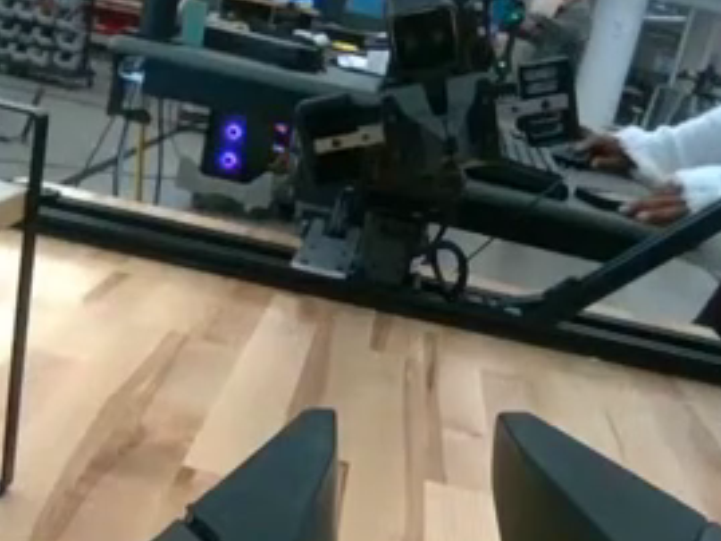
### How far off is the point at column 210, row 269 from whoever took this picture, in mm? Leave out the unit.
810

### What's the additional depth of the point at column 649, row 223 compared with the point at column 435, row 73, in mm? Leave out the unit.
205

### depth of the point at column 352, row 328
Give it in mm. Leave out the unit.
717

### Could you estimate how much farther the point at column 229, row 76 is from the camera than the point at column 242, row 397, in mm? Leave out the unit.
628

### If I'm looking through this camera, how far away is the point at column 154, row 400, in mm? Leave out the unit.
537

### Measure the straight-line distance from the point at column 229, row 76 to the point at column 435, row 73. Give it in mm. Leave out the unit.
565

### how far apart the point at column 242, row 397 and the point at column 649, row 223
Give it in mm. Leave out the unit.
518

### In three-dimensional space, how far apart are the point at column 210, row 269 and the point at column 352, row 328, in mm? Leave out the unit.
170

